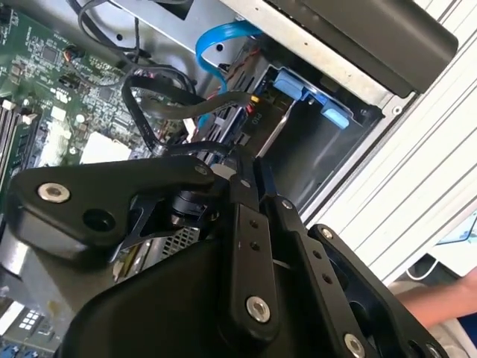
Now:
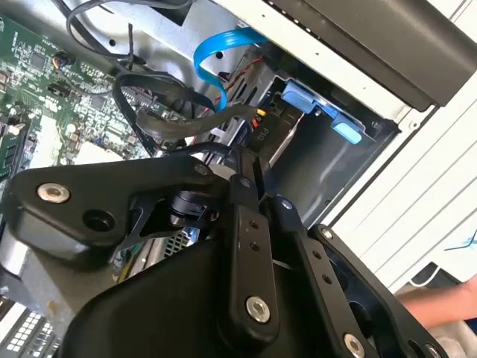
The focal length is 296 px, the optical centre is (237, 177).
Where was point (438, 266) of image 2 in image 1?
[436, 260]
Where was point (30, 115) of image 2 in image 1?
[41, 106]
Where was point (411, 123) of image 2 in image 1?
[393, 108]
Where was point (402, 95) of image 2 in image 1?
[385, 82]
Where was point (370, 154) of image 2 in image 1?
[359, 138]
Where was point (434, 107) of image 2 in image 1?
[414, 93]
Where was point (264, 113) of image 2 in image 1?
[258, 99]
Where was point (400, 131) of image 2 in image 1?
[384, 116]
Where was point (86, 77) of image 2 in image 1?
[94, 70]
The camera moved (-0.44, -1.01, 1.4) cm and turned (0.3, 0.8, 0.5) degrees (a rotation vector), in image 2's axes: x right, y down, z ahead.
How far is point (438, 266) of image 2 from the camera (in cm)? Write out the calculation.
Match in image 1: (436, 260)
Lens distortion: small
Corrected for the turn = (436, 260) rotated by (-0.3, -0.8, -0.5) degrees = (431, 259)
Shift in x = 431 - 438 = -7 px, too small to triangulate
Depth ~ 56.3 cm
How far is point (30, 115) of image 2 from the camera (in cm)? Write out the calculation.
Match in image 1: (41, 106)
Lens distortion: small
Corrected for the turn = (41, 106) rotated by (-0.3, -0.8, -0.5) degrees = (35, 109)
Shift in y = 109 - 115 = -6 px, too small to triangulate
Depth ~ 29.1 cm
